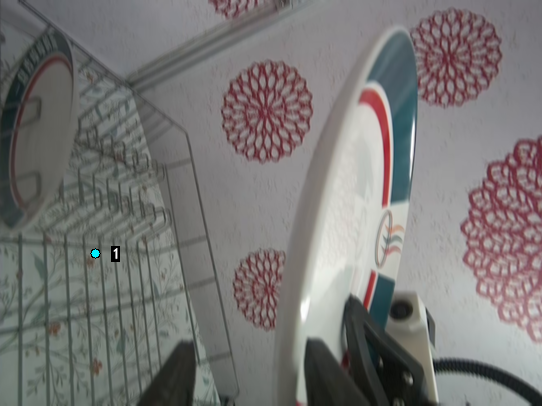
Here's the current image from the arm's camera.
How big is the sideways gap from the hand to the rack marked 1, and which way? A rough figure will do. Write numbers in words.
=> left two hundred twenty-two millimetres
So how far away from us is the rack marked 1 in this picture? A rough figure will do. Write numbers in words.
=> four hundred millimetres
